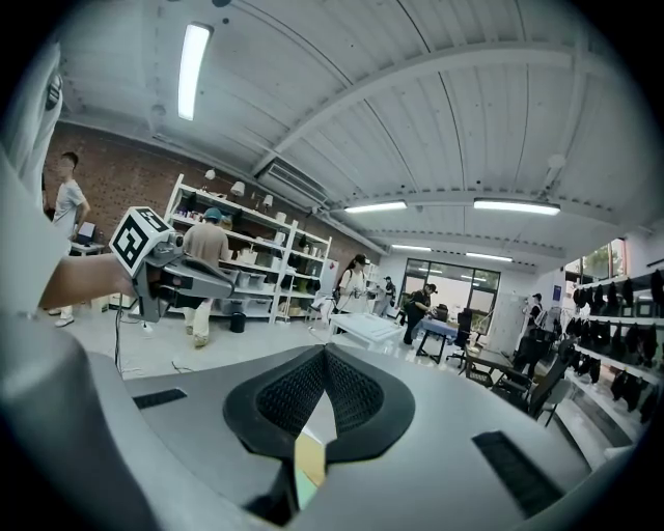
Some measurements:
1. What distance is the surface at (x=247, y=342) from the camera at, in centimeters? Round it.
193 cm
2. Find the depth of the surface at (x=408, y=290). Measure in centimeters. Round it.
539 cm
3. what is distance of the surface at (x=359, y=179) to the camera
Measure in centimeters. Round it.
247 cm
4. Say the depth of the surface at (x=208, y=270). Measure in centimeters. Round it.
22 cm
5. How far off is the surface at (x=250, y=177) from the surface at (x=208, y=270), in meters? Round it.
3.18 m
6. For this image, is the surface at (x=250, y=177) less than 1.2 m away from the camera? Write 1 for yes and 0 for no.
0
